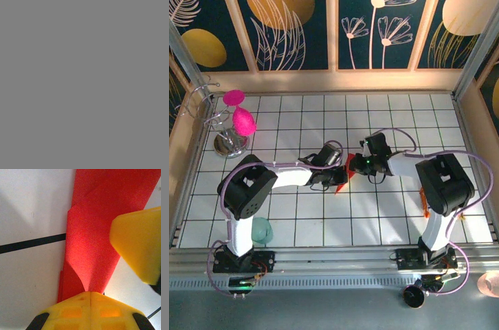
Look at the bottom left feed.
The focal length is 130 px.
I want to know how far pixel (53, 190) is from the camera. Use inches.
~3.0 in
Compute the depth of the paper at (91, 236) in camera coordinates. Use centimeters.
~8.7 cm
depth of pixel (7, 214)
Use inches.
~2.6 in
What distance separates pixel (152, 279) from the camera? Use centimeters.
~5.4 cm
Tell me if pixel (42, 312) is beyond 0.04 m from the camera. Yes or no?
Yes
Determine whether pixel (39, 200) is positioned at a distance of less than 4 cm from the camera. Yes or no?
No
